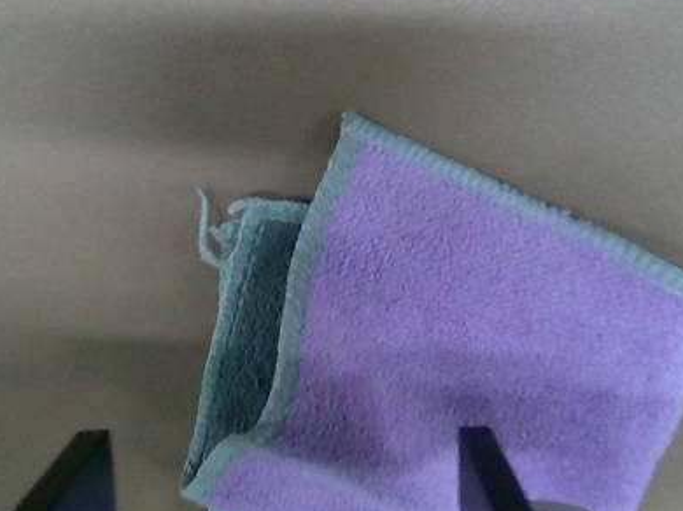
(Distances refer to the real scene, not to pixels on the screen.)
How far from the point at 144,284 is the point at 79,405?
4.9 centimetres

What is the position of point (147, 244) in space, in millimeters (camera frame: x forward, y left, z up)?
(183, 52, 3)

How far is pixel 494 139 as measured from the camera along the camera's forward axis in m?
0.162

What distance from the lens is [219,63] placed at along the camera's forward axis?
161mm

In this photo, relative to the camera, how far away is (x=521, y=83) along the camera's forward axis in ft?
0.512

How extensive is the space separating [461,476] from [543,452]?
0.034 m

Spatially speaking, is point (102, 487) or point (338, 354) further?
point (338, 354)

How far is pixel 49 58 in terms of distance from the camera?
16.5 cm

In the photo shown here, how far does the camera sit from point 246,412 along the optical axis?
7.35 inches

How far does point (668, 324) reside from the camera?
0.163m

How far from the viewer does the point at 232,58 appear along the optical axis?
0.527 ft

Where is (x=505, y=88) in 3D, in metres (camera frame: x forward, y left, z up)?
(0.157, -0.038, 0.039)

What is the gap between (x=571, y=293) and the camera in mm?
164

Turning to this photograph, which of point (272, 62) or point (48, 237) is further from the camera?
point (48, 237)

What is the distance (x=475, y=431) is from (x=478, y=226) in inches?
1.83

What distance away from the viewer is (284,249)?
171 mm

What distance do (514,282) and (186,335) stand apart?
9.1 centimetres

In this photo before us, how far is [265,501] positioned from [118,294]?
0.068m

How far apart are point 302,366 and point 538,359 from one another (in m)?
0.058

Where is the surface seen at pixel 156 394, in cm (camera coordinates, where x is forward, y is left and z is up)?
(20.2, 5.4, -4.1)
